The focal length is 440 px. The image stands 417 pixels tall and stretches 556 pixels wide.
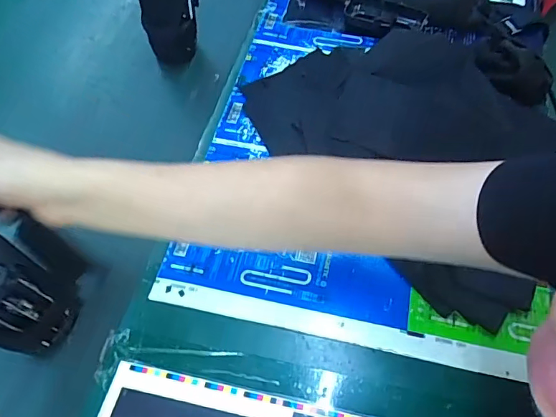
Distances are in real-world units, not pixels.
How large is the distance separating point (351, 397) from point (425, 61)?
350mm

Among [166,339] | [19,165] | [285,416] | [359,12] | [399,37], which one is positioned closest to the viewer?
[19,165]

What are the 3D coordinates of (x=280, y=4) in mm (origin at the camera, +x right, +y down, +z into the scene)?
(3, -291, 625)

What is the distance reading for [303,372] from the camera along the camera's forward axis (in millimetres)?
384

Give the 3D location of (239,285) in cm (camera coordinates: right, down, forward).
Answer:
(-3.7, 7.3, 42.6)

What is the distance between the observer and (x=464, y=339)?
393 mm

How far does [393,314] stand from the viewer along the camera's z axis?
1.336 feet

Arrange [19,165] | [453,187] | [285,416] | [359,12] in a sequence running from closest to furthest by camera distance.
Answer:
1. [453,187]
2. [19,165]
3. [285,416]
4. [359,12]

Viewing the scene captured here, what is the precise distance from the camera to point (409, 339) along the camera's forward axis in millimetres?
394

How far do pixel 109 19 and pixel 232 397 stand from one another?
0.534m

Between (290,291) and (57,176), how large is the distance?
8.76 inches

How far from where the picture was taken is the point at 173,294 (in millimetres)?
423

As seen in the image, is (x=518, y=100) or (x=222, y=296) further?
(x=518, y=100)

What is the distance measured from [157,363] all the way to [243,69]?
0.365 meters

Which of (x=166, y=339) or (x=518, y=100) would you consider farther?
(x=518, y=100)

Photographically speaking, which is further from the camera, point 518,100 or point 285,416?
point 518,100

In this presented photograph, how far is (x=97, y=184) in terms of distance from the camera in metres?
0.317

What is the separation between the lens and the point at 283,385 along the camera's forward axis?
1.246ft

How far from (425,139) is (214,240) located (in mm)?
251

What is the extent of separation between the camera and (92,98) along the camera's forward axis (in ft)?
2.117

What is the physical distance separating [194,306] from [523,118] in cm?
42.0

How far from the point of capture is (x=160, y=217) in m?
0.333

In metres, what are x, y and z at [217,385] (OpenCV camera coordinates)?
(-0.052, 0.151, 0.382)
